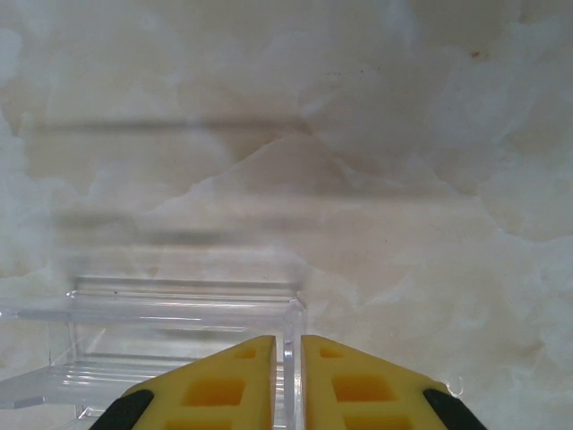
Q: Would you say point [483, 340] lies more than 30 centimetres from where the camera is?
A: no
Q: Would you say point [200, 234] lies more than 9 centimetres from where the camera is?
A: yes
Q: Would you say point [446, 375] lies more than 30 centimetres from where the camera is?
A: no
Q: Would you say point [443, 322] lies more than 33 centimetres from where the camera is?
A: no
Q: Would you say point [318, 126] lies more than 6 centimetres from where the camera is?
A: yes
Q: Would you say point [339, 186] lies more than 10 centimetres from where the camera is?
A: yes
